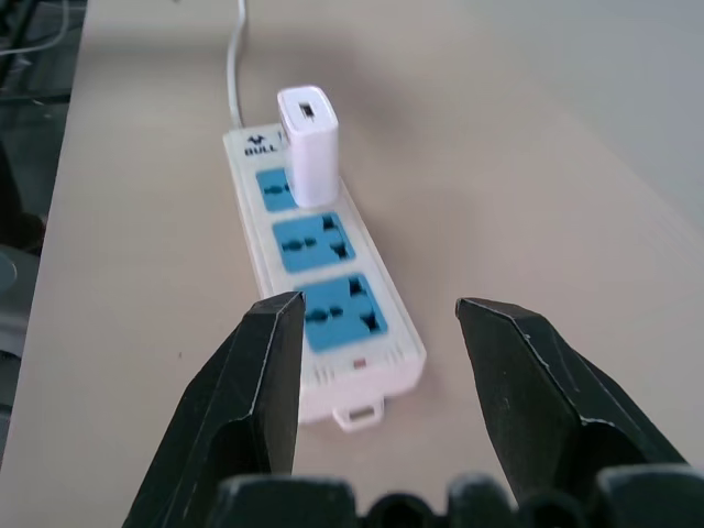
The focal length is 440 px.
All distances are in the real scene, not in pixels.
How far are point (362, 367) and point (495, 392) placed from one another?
3.41 inches

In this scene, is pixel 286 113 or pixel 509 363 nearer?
pixel 509 363

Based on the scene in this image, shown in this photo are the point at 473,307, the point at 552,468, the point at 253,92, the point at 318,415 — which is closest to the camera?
the point at 552,468

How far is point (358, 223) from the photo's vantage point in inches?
8.44

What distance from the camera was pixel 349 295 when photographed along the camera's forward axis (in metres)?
0.186

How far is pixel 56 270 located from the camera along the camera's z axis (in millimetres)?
236

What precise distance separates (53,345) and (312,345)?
12.8cm

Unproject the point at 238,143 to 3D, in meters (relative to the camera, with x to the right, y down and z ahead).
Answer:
(-0.062, -0.068, 0.248)

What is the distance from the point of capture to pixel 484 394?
0.088 metres

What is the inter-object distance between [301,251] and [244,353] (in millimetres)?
133

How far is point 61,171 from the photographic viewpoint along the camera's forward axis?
29.3 centimetres

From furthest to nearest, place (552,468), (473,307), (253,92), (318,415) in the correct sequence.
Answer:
1. (253,92)
2. (318,415)
3. (473,307)
4. (552,468)

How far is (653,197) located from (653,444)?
31.5 cm

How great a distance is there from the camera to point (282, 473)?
69mm

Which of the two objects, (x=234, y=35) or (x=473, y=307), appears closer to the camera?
(x=473, y=307)

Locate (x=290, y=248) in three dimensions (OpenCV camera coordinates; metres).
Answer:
(-0.026, -0.007, 0.207)

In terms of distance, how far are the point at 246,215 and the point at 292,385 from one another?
0.485 feet

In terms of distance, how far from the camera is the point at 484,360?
0.289ft

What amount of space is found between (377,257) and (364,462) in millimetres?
88

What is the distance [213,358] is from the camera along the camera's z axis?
6.9 cm

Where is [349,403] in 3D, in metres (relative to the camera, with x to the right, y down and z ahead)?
(0.001, 0.058, 0.179)

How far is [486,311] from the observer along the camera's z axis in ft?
0.287
